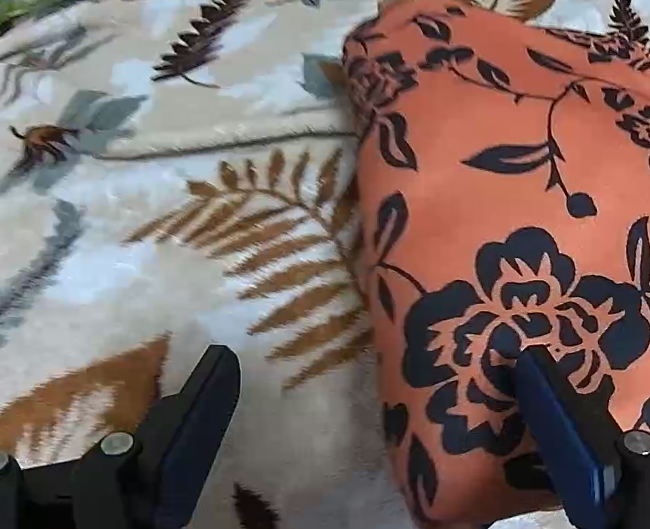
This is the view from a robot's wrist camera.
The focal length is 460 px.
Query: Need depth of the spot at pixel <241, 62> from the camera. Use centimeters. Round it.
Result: about 34 cm
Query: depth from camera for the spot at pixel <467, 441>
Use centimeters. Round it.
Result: about 12 cm
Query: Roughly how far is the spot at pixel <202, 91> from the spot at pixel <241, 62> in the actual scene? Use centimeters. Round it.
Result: about 4 cm
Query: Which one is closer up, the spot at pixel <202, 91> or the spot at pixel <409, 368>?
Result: the spot at pixel <409, 368>
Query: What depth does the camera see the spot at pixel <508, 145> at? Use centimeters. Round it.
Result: about 16 cm
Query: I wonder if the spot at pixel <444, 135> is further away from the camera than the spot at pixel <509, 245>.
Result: yes
